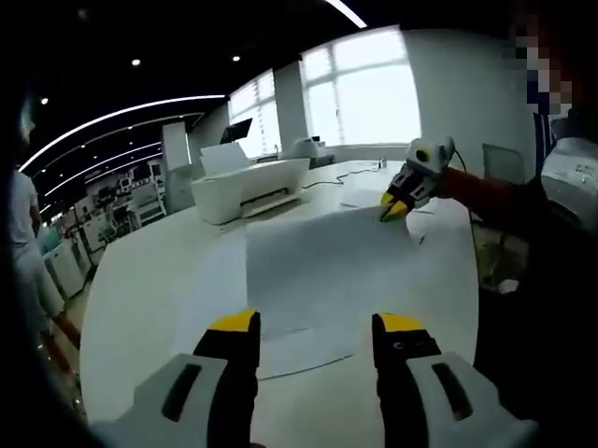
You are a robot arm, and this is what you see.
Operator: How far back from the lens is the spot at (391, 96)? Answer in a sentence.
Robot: The spot at (391, 96) has a depth from the camera of 2.01 metres.
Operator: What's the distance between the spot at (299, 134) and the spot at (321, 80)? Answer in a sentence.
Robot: The 3D distance between the spot at (299, 134) and the spot at (321, 80) comes to 1.01 metres.
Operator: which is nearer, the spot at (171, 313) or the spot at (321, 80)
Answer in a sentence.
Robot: In the depth comparison of the spot at (171, 313) and the spot at (321, 80), the closer one is the spot at (171, 313).
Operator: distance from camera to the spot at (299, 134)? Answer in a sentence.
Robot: As far as I can tell, the spot at (299, 134) is 3.04 metres from the camera.
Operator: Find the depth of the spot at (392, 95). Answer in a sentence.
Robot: From where the picture was taken, the spot at (392, 95) is about 2.00 metres away.
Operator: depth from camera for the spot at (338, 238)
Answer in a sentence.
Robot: The spot at (338, 238) sits 0.28 metres from the camera.
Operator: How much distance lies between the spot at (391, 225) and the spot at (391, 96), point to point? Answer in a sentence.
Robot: The vector from the spot at (391, 225) to the spot at (391, 96) has a length of 2.52 metres.
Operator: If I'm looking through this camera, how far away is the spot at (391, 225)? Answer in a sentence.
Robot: In this image, the depth of the spot at (391, 225) is roughly 0.32 metres.
